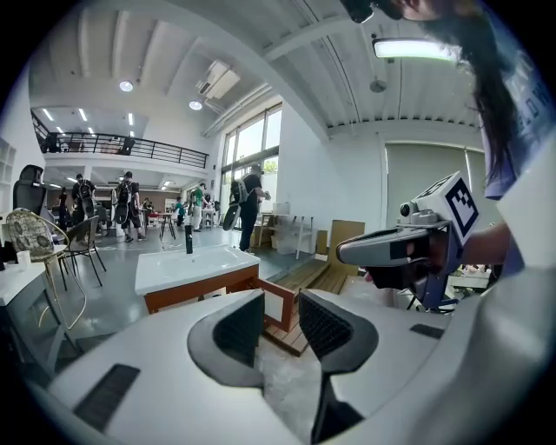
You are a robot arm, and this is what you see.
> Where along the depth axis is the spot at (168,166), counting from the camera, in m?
4.386m
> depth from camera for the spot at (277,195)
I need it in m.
3.222m
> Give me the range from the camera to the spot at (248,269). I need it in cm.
68.9cm
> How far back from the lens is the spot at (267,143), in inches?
148.3in
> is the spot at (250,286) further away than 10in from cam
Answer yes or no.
yes
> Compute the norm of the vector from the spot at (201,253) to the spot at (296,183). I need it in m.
2.562m
